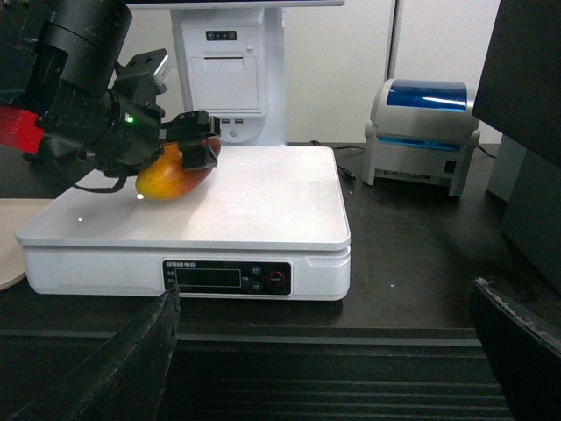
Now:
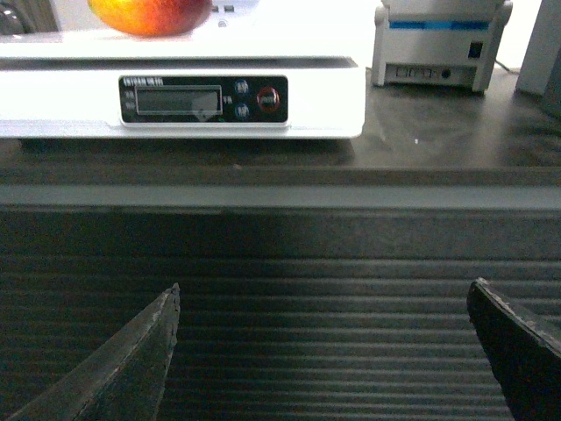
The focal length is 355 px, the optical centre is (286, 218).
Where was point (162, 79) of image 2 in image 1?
[195, 263]
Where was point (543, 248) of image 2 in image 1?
[488, 377]
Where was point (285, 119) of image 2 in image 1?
[288, 292]
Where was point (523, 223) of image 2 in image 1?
[471, 360]
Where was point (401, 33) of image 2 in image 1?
[388, 146]
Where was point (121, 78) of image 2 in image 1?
[164, 261]
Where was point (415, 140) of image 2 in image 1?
[391, 285]
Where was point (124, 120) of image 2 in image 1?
[166, 289]
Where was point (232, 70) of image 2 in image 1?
[249, 257]
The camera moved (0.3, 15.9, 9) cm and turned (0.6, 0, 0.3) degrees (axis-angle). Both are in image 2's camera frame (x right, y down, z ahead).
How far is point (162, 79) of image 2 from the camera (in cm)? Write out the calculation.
Match in image 1: (195, 263)
Lens distortion: small
With the camera's turn undone = (195, 263) rotated by (-0.6, 0, -0.3) degrees = (195, 267)
Shift in y = 267 − 79 = 188 px
Pixels from centre = 267 − 218 = 49 px
Depth = (focal length × move down − pixels from centre × move ahead) / shift = (355 × 15.9 − 49 × 9) / 188 = (5644.5 − 441) / 188 = 5203.5 / 188 = 27.7 cm
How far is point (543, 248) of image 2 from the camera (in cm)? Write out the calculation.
Match in image 1: (488, 377)
Lens distortion: small
With the camera's turn undone = (488, 377) rotated by (-0.6, 0, -0.3) degrees = (490, 380)
Shift in y = 380 − 248 = 132 px
Pixels from centre = 380 − 218 = 162 px
Depth = (focal length × move down − pixels from centre × move ahead) / shift = (355 × 15.9 − 162 × 9) / 132 = (5644.5 − 1458) / 132 = 4186.5 / 132 = 31.7 cm
